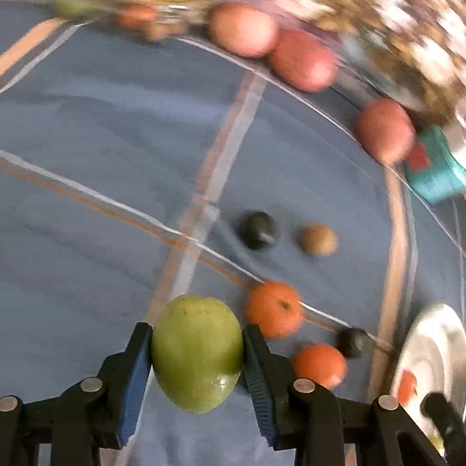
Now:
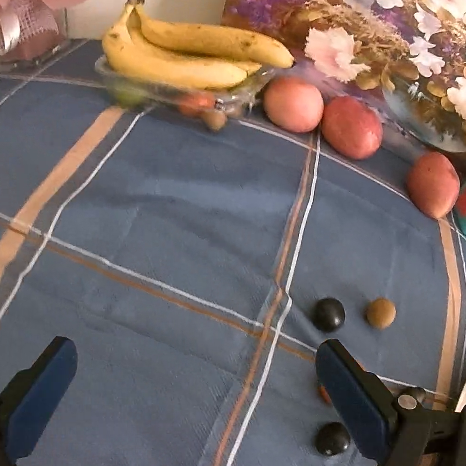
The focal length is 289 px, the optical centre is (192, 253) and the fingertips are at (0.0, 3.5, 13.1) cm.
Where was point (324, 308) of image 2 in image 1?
[255, 223]
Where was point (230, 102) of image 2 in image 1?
[175, 17]
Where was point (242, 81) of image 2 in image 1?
out of view
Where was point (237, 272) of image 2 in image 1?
[158, 176]
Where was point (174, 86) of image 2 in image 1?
out of view
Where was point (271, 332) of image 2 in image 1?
[191, 243]
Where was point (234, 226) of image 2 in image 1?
[160, 131]
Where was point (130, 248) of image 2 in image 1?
[43, 146]
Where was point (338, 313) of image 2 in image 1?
[269, 230]
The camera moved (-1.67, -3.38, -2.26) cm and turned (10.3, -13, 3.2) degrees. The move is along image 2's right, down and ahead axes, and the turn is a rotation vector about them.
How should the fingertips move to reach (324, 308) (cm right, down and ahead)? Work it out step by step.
Match in image 1: (255, 223)
Lens distortion: too large to triangulate
Depth ≈ 20.6 cm
Right of the camera ≈ 10.3 cm
Down from the camera ≈ 4.3 cm
From the fingertips = (right, down, depth) − fingertips = (10.3, 4.3, 20.6) − (0.0, 3.5, 13.1) = (10.3, 0.8, 7.5) cm
Would the fingertips close on that exact spot? no
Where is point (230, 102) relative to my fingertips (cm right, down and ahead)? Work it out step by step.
Match in image 1: (175, 17)
Lens distortion: too large to triangulate
Depth ≈ 26.7 cm
Right of the camera ≈ 3.9 cm
Down from the camera ≈ -15.6 cm
From the fingertips = (right, down, depth) − fingertips = (3.9, -15.6, 26.7) − (0.0, 3.5, 13.1) = (3.9, -19.1, 13.6) cm
Would the fingertips close on that exact spot? no
